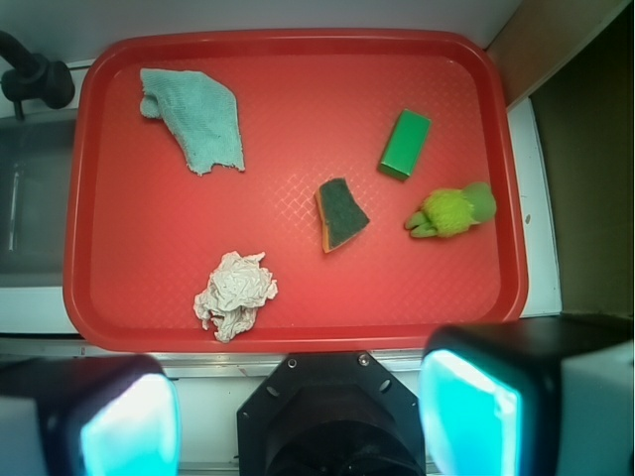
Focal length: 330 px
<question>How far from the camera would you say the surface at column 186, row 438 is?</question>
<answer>Around 28.4 cm.</answer>
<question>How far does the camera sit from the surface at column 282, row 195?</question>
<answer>31.0 cm from the camera.</answer>
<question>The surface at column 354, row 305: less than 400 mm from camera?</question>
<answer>yes</answer>
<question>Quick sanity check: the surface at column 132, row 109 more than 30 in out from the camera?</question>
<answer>no</answer>
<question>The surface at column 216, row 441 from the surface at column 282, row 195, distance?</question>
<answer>About 23.2 cm.</answer>
